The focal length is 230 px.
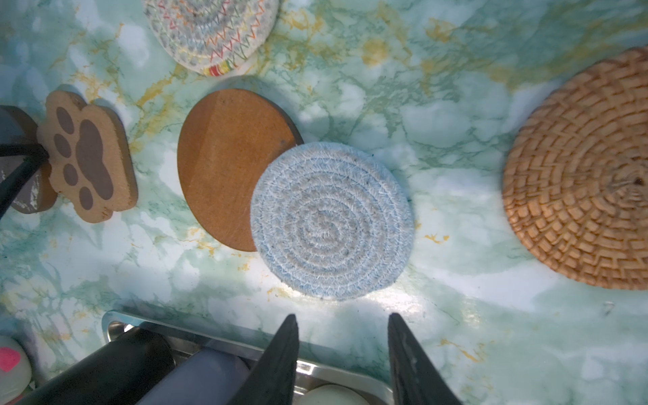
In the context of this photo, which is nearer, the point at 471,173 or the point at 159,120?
the point at 471,173

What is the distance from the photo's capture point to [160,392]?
0.178 metres

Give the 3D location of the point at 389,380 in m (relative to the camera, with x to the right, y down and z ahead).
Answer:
(0.040, 0.130, 0.173)

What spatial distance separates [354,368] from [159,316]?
0.688 ft

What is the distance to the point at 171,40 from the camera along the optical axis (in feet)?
0.522

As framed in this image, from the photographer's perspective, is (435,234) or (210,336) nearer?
(435,234)

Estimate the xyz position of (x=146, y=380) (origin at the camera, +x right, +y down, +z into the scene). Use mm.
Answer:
(-187, 168, 223)

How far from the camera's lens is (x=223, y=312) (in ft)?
0.686

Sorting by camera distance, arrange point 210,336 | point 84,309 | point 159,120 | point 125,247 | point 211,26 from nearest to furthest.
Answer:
1. point 211,26
2. point 159,120
3. point 210,336
4. point 125,247
5. point 84,309

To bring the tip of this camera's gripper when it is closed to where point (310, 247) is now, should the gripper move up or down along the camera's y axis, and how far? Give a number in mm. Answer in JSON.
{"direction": "up", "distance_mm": 19}

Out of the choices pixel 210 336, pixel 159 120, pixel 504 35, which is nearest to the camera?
pixel 504 35

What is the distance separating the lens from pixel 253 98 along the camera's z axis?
146 millimetres

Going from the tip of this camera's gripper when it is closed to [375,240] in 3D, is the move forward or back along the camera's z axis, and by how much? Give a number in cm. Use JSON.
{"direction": "forward", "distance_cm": 4.9}

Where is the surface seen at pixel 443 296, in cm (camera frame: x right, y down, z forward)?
(7.0, 6.0, 14.8)

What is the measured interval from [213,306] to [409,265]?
18.3 cm

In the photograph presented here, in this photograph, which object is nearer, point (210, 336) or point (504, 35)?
point (504, 35)

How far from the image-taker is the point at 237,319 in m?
0.206

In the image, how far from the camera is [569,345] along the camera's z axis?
0.437 ft

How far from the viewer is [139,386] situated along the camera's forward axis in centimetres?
21.7

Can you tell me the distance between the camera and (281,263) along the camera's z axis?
161mm

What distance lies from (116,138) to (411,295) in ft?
0.873

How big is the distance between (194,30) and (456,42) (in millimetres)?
166

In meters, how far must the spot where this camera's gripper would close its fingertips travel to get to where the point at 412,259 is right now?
0.074

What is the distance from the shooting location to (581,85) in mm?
106

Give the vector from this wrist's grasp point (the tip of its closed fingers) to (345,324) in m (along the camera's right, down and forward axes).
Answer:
(0.007, 0.040, 0.079)

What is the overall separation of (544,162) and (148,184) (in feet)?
0.939
